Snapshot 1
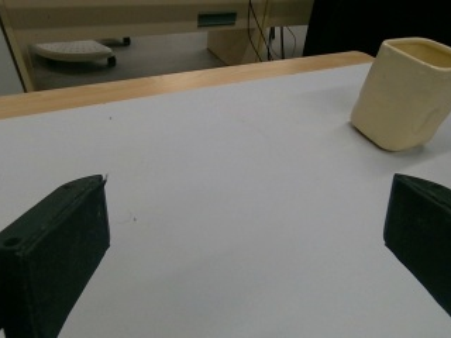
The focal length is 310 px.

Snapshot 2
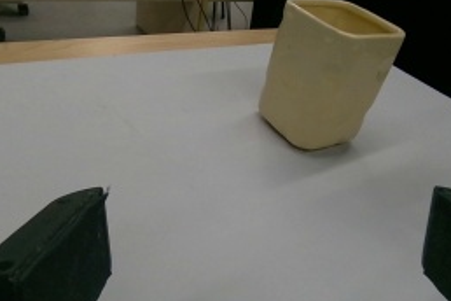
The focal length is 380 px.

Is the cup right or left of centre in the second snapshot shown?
right
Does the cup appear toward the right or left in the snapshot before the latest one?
right
